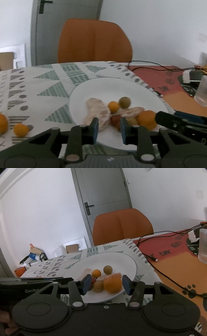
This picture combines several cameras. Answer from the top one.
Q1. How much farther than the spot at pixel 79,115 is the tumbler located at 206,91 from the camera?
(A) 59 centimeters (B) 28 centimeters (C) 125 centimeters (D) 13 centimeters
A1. D

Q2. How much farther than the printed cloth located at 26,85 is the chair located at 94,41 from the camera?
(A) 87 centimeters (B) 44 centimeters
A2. B

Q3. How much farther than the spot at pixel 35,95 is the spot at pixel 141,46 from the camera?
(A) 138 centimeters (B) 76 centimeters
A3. B

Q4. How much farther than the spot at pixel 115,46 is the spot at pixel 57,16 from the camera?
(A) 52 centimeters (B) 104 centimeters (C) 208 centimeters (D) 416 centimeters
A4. A

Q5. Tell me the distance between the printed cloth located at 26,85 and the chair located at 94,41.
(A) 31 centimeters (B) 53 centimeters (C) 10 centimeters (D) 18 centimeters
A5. B

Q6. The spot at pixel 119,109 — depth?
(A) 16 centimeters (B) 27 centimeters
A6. B

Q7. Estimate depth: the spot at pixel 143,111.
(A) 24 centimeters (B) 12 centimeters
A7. A

